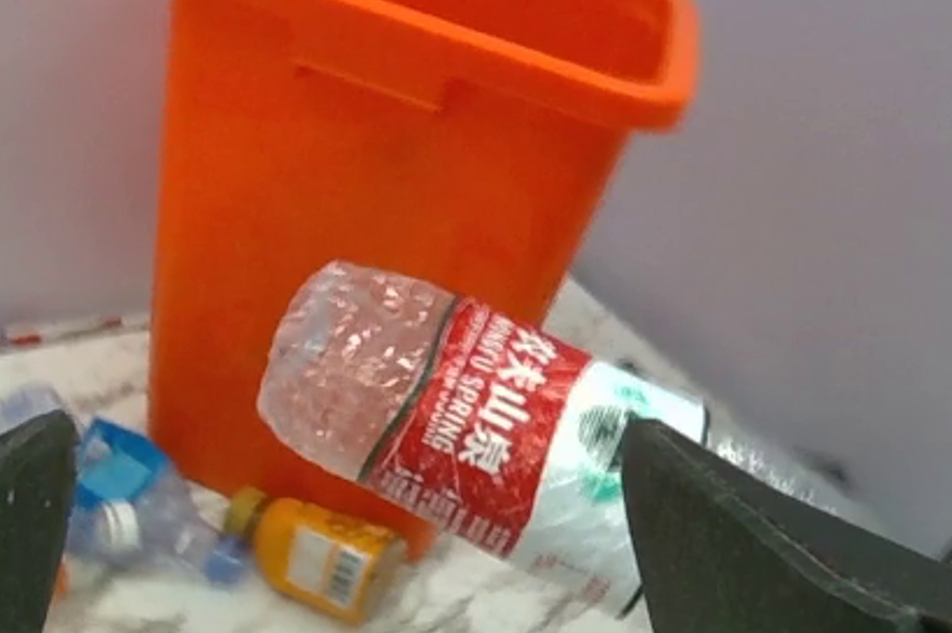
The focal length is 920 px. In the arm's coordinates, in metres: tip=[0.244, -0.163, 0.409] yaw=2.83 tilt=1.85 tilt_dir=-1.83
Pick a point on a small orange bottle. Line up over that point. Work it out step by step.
Small orange bottle: at (322, 557)
Going straight down, the gripper lands: below the picture
Gap right in the picture ~ 0.037 m
Gap up in the picture ~ 0.284 m
Picture right, in the arm's axes = (cos(yaw), sin(yaw)) = (cos(2.83), sin(2.83)) = (-0.952, 0.307)
Picture up, in the arm's axes = (-sin(yaw), cos(yaw)) = (-0.307, -0.952)
Move = gap right * picture right + gap up * picture up = 0.037 * (-0.952, 0.307) + 0.284 * (-0.307, -0.952) = (-0.122, -0.259) m
Target = tip + move = (0.244, -0.163) + (-0.122, -0.259) = (0.122, -0.422) m
Distance to move = sqrt((-0.122)**2 + (-0.259)**2) = 0.286 m
Lined up before the move (within 0.02 m)? 0.286 >= 0.02, so no
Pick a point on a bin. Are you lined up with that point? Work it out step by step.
Bin: at (415, 84)
Going straight down, the gripper lands: below the picture
Gap right in the picture ~ 0.031 m
Gap up in the picture ~ 0.322 m
Picture right, in the arm's axes = (cos(yaw), sin(yaw)) = (cos(2.83), sin(2.83)) = (-0.952, 0.307)
Picture up, in the arm's axes = (-sin(yaw), cos(yaw)) = (-0.307, -0.952)
Move = gap right * picture right + gap up * picture up = 0.031 * (-0.952, 0.307) + 0.322 * (-0.307, -0.952) = (-0.128, -0.297) m
Target = tip + move = (0.244, -0.163) + (-0.128, -0.297) = (0.116, -0.460) m
Distance to move = sqrt((-0.128)**2 + (-0.297)**2) = 0.323 m
Lined up (within 0.02 m)? 0.323 >= 0.02, so no
